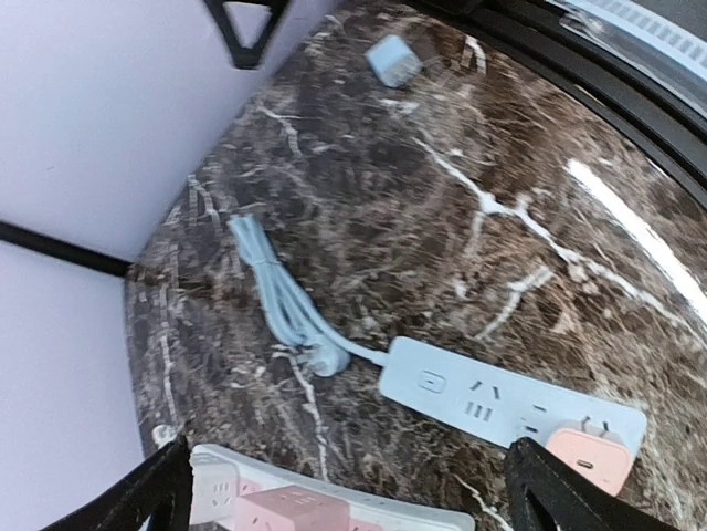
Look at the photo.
**Question:** If the gripper moves right in the camera's view, relative to the white power strip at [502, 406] is it heading toward it or away from it?
A. toward it B. away from it
**Answer:** A

**Question:** Sorting items by how far they are from the camera, farthest first, does the plug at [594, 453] come after the white power strip?
A. no B. yes
**Answer:** B

**Question:** Should someone who says the plug appears right of the gripper in the wrist camera view be corrected?
A. no B. yes
**Answer:** A

